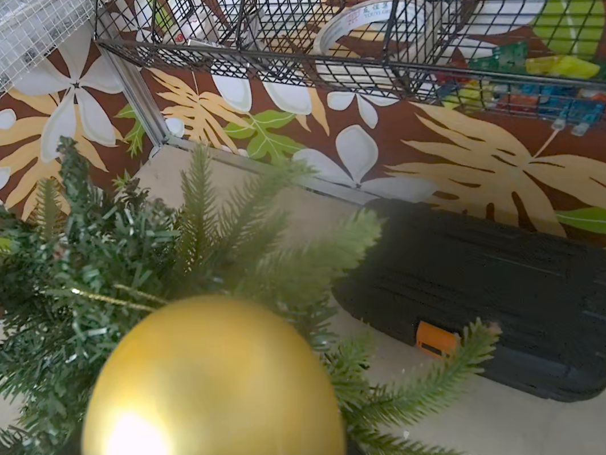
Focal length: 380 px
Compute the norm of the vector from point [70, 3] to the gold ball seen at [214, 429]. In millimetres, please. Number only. 588
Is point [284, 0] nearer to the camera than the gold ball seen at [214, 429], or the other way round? gold ball seen at [214, 429]
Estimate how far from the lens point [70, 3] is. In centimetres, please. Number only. 46.0
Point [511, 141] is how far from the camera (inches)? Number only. 18.3
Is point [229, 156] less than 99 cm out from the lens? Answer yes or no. yes
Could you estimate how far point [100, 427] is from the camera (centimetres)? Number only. 6.6
